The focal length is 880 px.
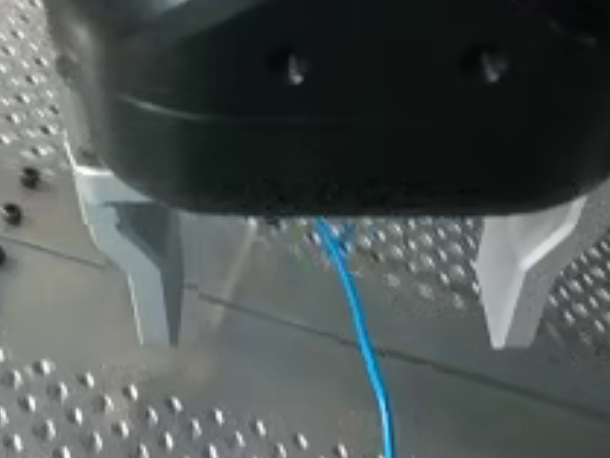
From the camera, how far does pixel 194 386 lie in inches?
16.08

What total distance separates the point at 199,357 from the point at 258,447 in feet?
0.178

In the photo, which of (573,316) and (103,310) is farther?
(573,316)

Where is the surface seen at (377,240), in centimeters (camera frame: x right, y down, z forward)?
(4.3, 0.7, 53.0)

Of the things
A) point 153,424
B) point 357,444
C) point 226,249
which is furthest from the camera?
point 226,249

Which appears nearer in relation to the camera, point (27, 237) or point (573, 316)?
point (27, 237)

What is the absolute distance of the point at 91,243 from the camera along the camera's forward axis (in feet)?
1.474

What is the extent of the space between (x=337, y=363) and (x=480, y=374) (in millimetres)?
83

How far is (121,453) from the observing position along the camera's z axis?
1.205ft

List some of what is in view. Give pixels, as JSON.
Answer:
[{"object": "blue cable", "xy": [380, 395]}]

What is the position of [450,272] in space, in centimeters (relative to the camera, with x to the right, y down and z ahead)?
(8.7, 2.6, 53.2)

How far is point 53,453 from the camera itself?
1.170ft

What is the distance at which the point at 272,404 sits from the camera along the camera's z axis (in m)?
0.417

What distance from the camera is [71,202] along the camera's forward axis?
46.5cm

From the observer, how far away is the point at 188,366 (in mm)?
416

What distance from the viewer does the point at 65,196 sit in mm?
467

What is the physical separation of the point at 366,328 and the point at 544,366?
0.106 m
